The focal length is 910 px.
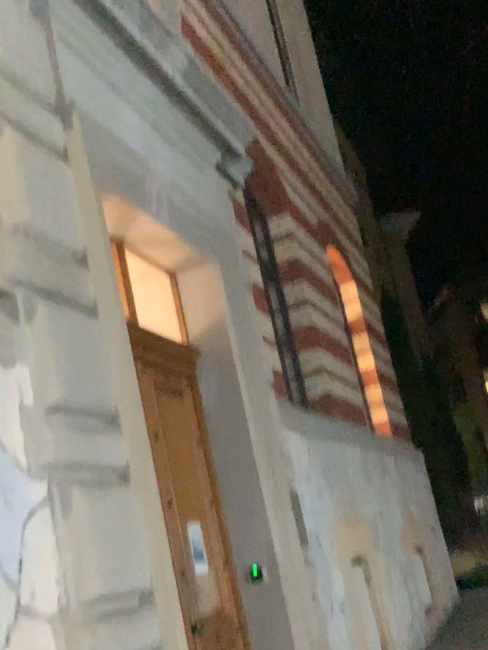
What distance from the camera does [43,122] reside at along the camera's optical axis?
4.23 metres

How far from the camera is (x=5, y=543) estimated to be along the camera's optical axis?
3137 mm

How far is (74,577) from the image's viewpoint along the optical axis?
11.2ft

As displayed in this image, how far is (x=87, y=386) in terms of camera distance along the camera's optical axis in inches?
154

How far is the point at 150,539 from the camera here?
12.9 feet

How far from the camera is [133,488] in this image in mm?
3911

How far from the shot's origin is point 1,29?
165 inches

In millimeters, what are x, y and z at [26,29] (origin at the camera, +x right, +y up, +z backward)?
(-1005, 1372, -4321)

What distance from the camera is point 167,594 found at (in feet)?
13.0

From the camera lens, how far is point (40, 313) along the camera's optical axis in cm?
377
